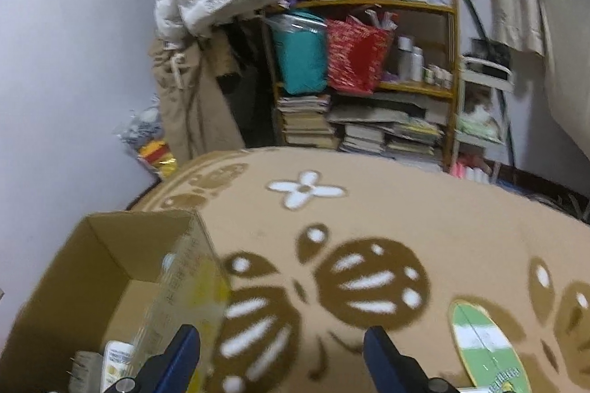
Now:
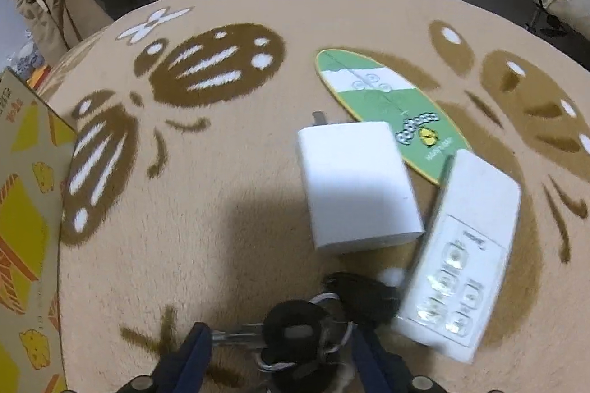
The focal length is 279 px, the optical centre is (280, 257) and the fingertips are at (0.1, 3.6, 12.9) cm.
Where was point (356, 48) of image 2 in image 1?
[478, 299]
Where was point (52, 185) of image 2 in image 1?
[209, 341]
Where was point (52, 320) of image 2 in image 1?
out of view
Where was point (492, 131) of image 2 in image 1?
[549, 375]
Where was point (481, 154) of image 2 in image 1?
out of view
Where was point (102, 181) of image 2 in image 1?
[262, 363]
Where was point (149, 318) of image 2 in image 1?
out of view
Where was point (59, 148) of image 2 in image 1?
[218, 306]
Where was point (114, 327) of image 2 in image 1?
out of view
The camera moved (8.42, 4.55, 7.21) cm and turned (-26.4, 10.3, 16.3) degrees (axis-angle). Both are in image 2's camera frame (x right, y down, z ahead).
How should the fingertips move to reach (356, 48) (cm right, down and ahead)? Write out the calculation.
In image 1: (478, 299)
Lens distortion: too large to triangulate
Estimated depth ≈ 16.7 cm
Right of the camera ≈ 5.9 cm
Down from the camera ≈ -16.3 cm
From the fingertips = (right, down, depth) - fingertips = (5.9, -16.3, 16.7) - (0.1, 3.6, 12.9) = (5.8, -19.9, 3.8) cm
Would closing now pinch that exact spot? no
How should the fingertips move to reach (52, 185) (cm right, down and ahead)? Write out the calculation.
In image 1: (209, 341)
Lens distortion: too large to triangulate
Estimated depth ≈ 15.9 cm
Right of the camera ≈ -18.0 cm
Down from the camera ≈ -5.7 cm
From the fingertips = (right, down, depth) - fingertips = (-18.0, -5.7, 15.9) - (0.1, 3.6, 12.9) = (-18.1, -9.3, 3.0) cm
Would closing now pinch that exact spot? no
